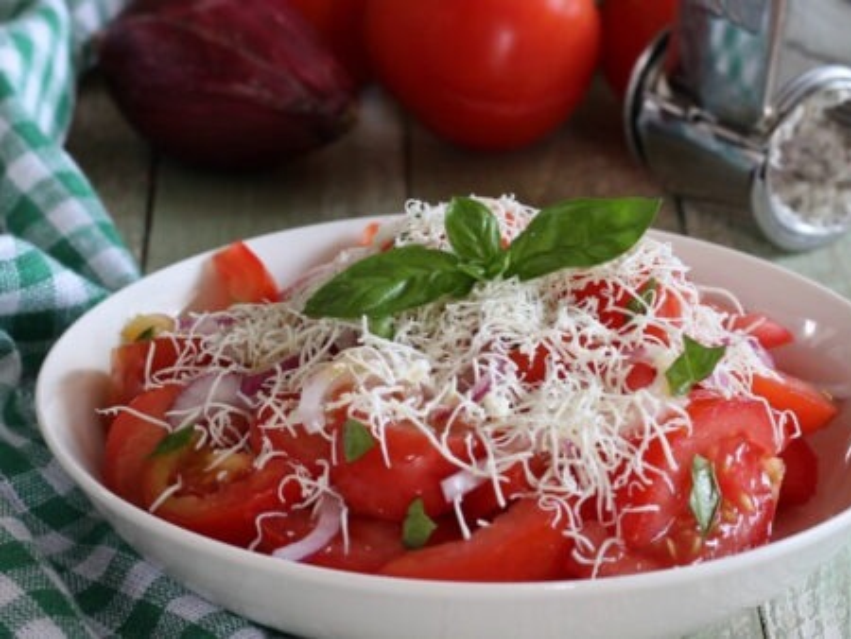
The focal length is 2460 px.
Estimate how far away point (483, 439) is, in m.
0.54
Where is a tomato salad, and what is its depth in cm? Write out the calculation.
Position in the image: (471, 403)
Edges: (108, 403), (834, 403)
Apparent span = 834 - 108 = 726 px
Physical span ~ 16.4 cm
Depth = focal length * physical span / apparent span = 2460 * 16.4 / 726 = 55.6 cm
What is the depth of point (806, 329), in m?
0.64
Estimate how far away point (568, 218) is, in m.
0.58
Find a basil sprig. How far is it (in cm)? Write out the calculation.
Position in the image: (485, 254)
Edges: (307, 303), (659, 205)
Apparent span = sqrt((659 - 307)**2 + (303 - 205)**2) = 365 px
Physical span ~ 8.6 cm
Depth = focal length * physical span / apparent span = 2460 * 8.6 / 365 = 58.0 cm
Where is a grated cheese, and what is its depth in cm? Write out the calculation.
Position in the image: (477, 373)
Edges: (148, 367), (772, 373)
Apparent span = sqrt((772 - 148)**2 + (373 - 367)**2) = 624 px
Physical span ~ 14.1 cm
Depth = focal length * physical span / apparent span = 2460 * 14.1 / 624 = 55.6 cm
